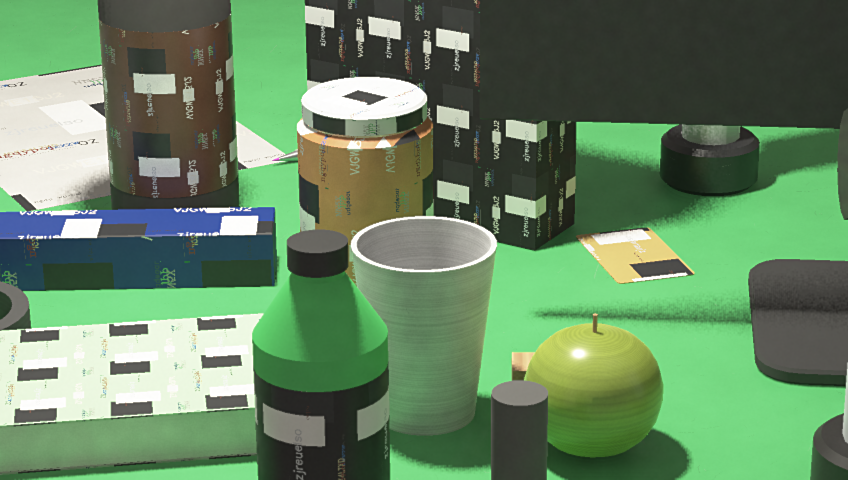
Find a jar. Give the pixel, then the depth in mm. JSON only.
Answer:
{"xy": [363, 156], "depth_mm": 1318}

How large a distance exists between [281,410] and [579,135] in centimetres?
66.3

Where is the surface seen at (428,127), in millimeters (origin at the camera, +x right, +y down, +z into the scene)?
(3, -71, 1347)

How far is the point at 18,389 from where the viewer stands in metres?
1.18

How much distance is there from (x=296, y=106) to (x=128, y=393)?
22.89 inches

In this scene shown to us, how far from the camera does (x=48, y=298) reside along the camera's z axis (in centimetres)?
136.7

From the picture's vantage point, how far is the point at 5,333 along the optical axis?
124.7cm

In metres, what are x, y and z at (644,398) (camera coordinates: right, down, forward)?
(0.117, 0.084, 1.132)

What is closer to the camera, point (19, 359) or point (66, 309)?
point (19, 359)

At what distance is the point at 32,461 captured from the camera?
1150 millimetres

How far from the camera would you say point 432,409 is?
1179 mm

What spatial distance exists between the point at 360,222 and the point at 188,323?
140 millimetres

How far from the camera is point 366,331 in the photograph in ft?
3.38

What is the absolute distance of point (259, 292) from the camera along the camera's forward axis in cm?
137.3

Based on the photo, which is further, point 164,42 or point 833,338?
point 164,42

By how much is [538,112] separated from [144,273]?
28.5 centimetres

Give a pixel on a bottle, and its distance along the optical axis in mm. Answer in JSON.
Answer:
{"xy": [321, 371], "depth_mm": 1020}

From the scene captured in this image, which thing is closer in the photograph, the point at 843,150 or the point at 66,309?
the point at 843,150

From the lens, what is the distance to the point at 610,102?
4.175 feet
